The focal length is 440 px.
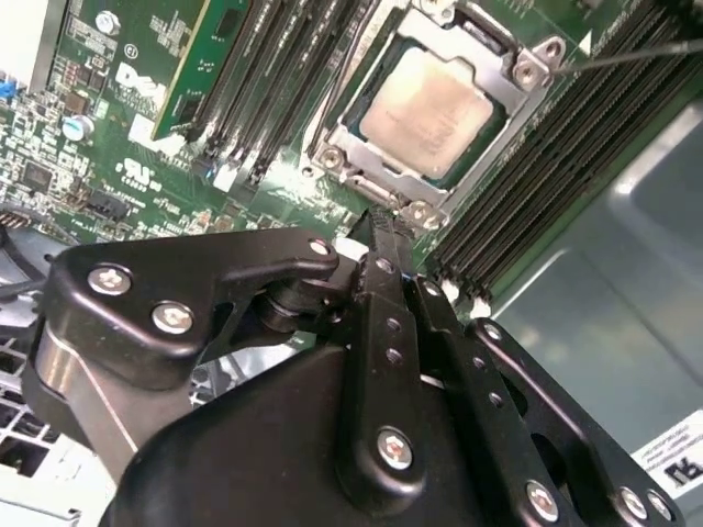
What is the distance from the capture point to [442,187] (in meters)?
0.193

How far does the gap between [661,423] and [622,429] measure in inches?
0.50

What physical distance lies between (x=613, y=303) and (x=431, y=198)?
85mm

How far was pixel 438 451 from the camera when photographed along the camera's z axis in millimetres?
75

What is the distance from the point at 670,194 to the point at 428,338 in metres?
0.136

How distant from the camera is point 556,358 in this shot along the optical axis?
181 mm

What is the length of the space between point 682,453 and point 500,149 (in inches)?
4.93

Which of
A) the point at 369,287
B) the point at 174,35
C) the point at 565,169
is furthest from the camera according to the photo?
the point at 565,169

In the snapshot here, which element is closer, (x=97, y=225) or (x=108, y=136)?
(x=108, y=136)

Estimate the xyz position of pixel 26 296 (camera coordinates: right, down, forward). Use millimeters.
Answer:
(-186, 21, 249)

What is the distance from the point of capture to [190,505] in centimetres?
4.9

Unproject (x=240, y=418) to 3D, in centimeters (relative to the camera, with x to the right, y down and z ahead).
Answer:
(-1.6, 2.2, 6.2)

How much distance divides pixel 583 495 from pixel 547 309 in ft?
0.409

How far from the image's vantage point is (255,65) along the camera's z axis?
0.549 ft

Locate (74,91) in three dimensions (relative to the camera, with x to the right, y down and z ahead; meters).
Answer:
(-0.110, -0.068, 0.172)

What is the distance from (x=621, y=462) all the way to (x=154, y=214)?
0.198 meters

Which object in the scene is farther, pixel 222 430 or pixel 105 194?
pixel 105 194

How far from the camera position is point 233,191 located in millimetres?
198

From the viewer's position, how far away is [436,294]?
127 mm

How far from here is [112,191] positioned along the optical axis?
19.7 centimetres

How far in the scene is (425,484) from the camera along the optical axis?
0.218 ft

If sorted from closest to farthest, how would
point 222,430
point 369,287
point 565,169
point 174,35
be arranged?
point 222,430 < point 369,287 < point 174,35 < point 565,169
